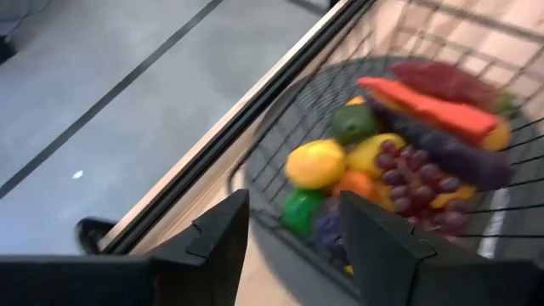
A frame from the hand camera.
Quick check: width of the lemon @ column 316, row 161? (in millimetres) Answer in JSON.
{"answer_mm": 64}
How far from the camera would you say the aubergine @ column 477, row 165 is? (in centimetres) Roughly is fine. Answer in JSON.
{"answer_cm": 25}
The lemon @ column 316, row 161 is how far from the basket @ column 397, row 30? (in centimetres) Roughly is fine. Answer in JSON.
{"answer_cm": 29}
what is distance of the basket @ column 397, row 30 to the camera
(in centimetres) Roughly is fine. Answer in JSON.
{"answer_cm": 42}
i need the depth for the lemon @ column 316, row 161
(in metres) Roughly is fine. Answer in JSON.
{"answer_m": 0.26}
